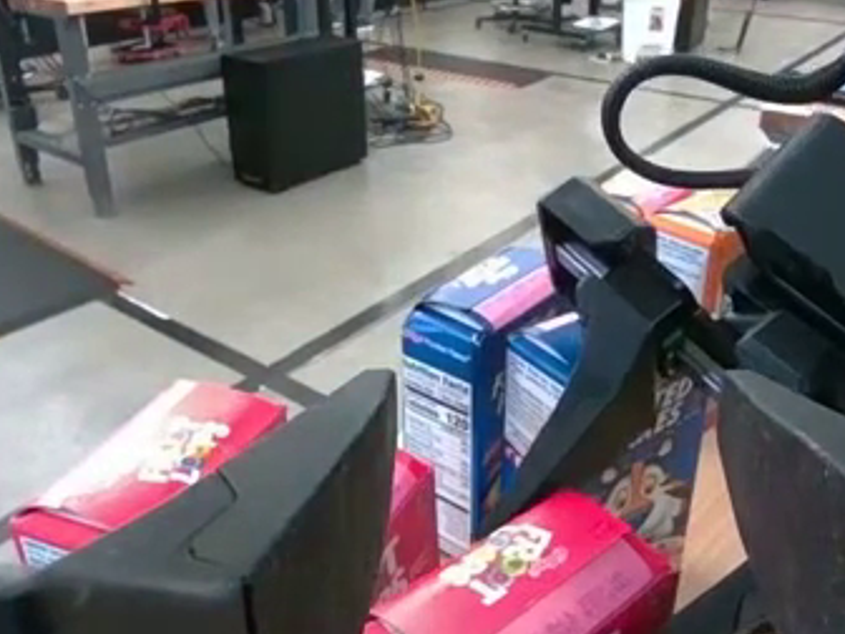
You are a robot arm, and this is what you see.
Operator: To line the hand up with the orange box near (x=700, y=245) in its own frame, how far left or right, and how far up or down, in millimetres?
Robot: 88 mm to the right, 69 mm down
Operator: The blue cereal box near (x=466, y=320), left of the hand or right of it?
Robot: left
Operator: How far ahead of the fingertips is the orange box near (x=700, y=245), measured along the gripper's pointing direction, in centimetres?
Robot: 27.9 cm
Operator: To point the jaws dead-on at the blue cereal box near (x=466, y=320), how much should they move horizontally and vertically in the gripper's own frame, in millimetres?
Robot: 22 mm to the left, 68 mm down
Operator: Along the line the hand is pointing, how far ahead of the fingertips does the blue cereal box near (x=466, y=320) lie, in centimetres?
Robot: 18.6 cm
